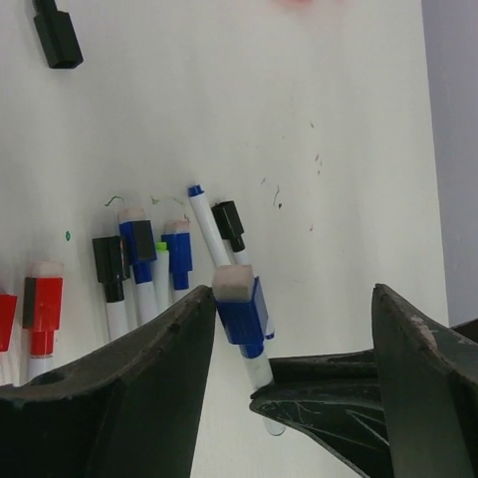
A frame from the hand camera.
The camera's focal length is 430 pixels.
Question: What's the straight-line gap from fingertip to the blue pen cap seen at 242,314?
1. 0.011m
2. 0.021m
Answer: 2

